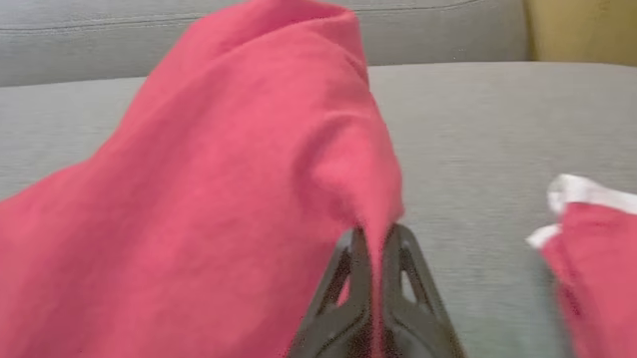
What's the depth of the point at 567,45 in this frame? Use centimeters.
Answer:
44.1
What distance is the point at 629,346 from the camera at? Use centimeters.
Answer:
13.2
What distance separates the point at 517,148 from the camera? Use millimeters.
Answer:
261
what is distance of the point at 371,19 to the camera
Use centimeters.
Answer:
44.8
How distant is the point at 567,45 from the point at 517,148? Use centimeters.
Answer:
24.3
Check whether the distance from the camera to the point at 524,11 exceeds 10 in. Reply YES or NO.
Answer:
YES
